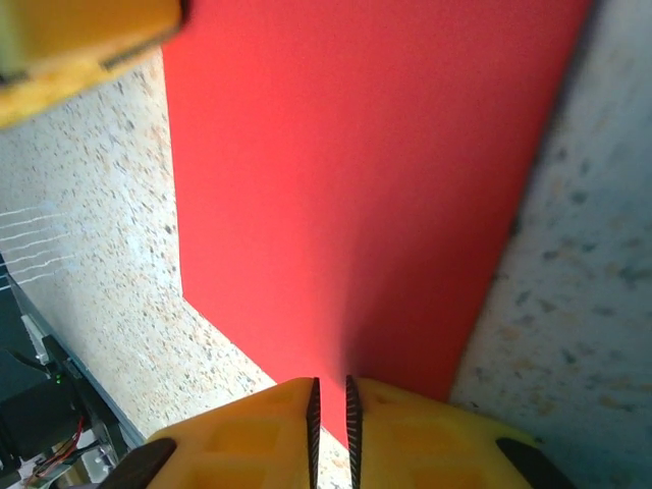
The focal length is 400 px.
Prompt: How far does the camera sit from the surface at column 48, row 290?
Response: Roughly 37.8 centimeters.

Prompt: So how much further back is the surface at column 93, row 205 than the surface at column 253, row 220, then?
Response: The surface at column 93, row 205 is farther by 8.9 centimeters.

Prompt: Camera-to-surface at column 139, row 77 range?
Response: The surface at column 139, row 77 sits about 11.8 centimeters away.

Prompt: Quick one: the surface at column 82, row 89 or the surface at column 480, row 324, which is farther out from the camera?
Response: I think the surface at column 82, row 89.

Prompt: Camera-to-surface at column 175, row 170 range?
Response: The surface at column 175, row 170 sits about 12.1 centimeters away.

